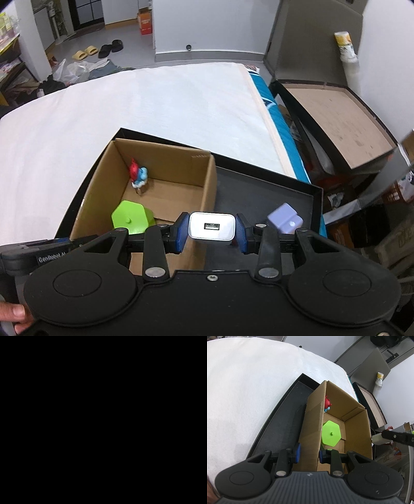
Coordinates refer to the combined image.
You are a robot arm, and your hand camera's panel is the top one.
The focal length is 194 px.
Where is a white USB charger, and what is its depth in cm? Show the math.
Position in the image: (212, 228)
Opposite edges: (210, 242), (212, 213)
Apparent size = √((212 − 210)² + (242 − 213)²) = 29 px
True size ≈ 2.0 cm
Depth = focal length × true size ÷ apparent size = 194 × 2.0 ÷ 29 = 13.4 cm
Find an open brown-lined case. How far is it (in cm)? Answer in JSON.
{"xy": [335, 116], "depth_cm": 52.0}
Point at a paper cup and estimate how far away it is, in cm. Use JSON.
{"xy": [345, 46], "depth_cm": 48.6}
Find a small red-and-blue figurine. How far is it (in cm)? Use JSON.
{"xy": [138, 174], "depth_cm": 28.6}
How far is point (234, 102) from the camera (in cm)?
45.5
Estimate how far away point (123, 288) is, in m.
0.046
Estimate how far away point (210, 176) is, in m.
0.238
